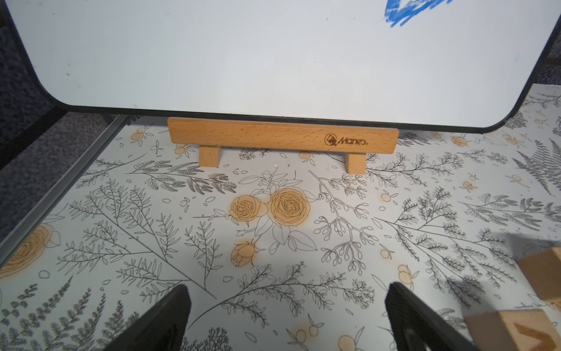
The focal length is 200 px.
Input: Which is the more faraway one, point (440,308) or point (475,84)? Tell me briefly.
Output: Point (475,84) is the more distant one.
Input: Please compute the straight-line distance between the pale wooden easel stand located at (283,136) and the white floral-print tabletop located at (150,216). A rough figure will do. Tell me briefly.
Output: About 14cm apart.
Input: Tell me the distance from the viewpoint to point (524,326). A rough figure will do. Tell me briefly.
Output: Roughly 12cm from the viewpoint.
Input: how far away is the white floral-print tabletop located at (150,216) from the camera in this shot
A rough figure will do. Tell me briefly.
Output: Maybe 18cm.
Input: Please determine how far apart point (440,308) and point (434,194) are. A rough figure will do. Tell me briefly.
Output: Around 10cm, point to point.
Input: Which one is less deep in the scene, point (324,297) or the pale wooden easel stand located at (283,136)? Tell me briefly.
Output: The closer one is point (324,297).
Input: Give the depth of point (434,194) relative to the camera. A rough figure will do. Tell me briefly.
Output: 20cm, roughly.
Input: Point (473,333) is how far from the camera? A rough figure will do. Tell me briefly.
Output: It's 14cm away.
